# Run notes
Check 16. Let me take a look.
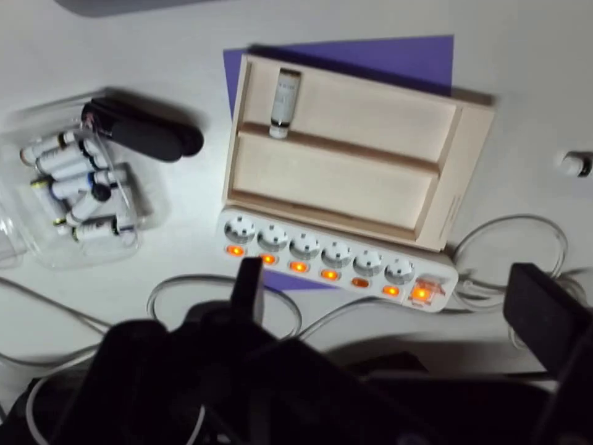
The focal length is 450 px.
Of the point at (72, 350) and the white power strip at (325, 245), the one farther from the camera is the point at (72, 350).
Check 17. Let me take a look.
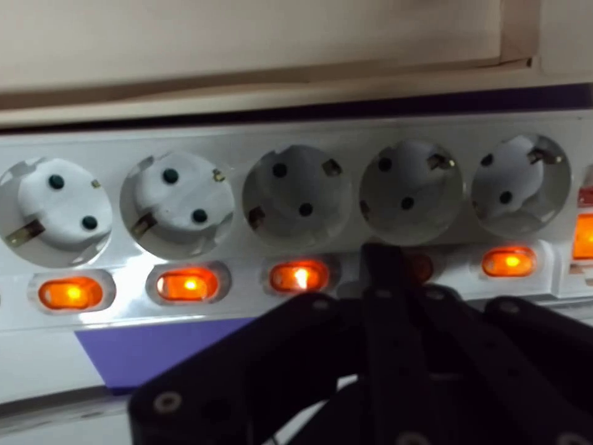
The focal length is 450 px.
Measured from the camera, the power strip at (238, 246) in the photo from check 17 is 167 millimeters away.
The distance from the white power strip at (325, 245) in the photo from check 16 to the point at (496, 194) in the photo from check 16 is 224 millimeters.
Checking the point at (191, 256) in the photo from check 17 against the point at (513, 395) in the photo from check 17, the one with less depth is the point at (513, 395) in the photo from check 17.
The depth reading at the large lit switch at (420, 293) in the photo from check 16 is 590 millimeters.
